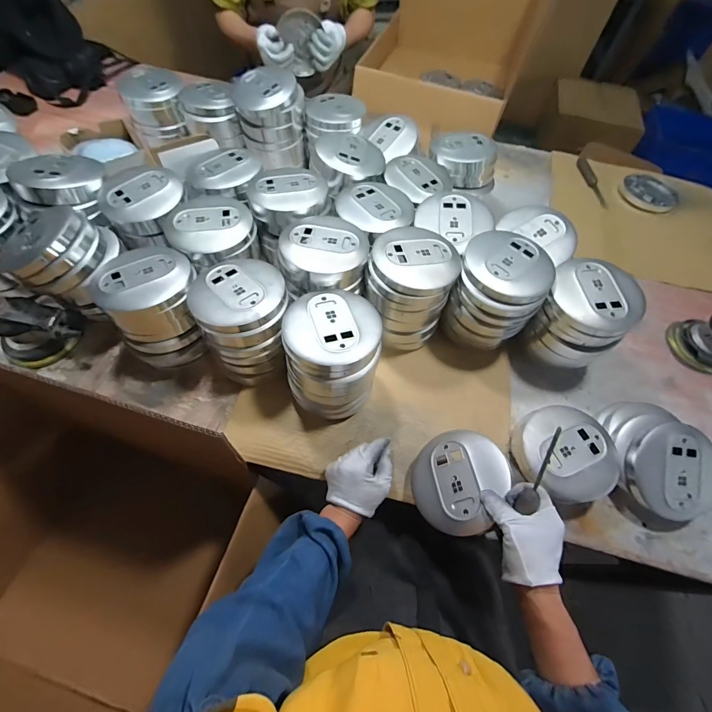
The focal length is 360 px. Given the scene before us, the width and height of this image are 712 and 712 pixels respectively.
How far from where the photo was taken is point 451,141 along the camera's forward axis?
726 mm

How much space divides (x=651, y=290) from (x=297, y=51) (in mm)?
1066

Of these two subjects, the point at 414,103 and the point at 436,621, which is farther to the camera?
the point at 414,103

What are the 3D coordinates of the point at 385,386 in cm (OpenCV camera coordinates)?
(5.1, 5.3, 61.2)

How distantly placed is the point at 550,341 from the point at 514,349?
0.273 feet

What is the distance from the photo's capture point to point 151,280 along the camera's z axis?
50.7 centimetres

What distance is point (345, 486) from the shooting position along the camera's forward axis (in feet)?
1.593

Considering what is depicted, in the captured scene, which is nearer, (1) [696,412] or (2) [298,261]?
(2) [298,261]

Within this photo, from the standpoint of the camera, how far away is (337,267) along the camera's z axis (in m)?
0.531

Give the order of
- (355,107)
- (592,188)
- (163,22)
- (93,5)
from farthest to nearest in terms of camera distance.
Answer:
(163,22)
(93,5)
(592,188)
(355,107)

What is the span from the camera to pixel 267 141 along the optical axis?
0.788 meters

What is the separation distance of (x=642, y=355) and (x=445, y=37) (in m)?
1.243

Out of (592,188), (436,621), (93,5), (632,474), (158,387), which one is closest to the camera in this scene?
(436,621)

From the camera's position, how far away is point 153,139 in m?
0.826

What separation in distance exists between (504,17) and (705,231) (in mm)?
907

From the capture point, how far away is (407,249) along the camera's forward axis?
542mm

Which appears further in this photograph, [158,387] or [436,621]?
[158,387]

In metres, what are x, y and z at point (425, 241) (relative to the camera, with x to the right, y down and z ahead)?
(0.108, -0.177, 0.552)

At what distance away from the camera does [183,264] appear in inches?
21.02

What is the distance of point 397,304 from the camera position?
562mm

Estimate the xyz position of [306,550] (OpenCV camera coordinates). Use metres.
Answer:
(-0.060, 0.238, 0.434)

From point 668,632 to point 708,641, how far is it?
101 mm

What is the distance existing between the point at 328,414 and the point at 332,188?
42.7cm
